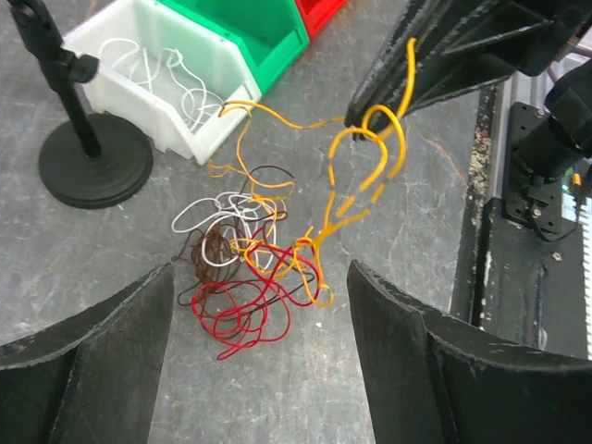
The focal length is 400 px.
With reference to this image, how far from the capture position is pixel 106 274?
363 millimetres

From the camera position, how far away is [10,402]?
5.0 centimetres

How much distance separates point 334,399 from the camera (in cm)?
35.8

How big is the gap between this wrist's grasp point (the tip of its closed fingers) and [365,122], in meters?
0.067

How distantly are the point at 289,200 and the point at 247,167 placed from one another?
0.061 meters

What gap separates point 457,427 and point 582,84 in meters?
0.470

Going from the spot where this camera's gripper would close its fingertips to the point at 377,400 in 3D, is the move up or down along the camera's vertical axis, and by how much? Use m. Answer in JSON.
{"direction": "down", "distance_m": 0.030}

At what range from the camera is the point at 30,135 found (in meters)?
0.411

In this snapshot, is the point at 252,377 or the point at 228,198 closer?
the point at 252,377

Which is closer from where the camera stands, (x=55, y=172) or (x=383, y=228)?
(x=55, y=172)

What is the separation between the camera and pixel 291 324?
1.245 feet

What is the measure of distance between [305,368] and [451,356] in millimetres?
313

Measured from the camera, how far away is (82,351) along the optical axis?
0.071m

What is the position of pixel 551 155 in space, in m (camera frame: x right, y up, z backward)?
(0.299, 0.078, -0.488)

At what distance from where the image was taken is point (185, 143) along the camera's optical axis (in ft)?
1.300

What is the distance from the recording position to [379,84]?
5.49 inches

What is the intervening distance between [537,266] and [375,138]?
40.9 cm

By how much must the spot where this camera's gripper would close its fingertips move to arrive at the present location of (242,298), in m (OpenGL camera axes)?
(-0.038, -0.054, -0.232)

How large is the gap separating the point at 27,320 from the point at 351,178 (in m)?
0.359

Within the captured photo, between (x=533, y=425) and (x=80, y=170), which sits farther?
(x=80, y=170)

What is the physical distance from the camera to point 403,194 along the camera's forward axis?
18.83 inches

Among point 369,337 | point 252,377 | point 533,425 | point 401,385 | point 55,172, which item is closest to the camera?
point 533,425

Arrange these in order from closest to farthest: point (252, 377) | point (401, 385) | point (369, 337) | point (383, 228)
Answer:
point (401, 385) < point (369, 337) < point (252, 377) < point (383, 228)

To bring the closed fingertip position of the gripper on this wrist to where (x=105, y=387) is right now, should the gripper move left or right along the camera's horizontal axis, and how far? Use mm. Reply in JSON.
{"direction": "left", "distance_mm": 27}

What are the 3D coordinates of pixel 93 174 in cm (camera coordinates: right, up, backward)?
(-20.5, 4.8, -38.8)

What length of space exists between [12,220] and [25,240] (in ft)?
0.086

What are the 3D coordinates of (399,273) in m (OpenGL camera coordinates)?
(0.108, -0.054, -0.429)
